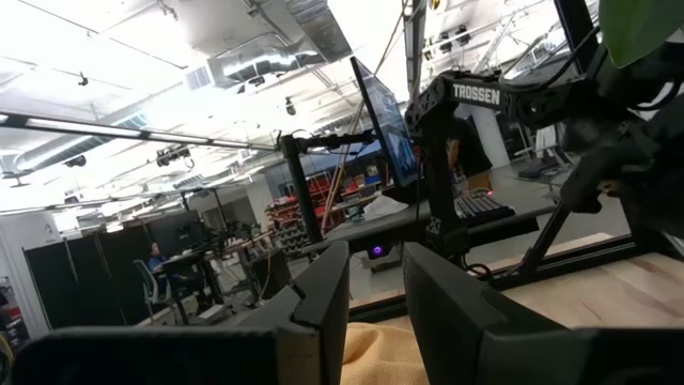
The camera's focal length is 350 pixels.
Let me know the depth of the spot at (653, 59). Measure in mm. 308 millimeters
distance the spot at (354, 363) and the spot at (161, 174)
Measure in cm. 559.2 centimeters
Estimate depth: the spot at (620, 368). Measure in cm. 3.6 centimeters
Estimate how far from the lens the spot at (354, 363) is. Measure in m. 0.469 meters
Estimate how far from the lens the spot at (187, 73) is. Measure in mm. 3837 millimeters
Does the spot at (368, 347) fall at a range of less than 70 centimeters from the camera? yes
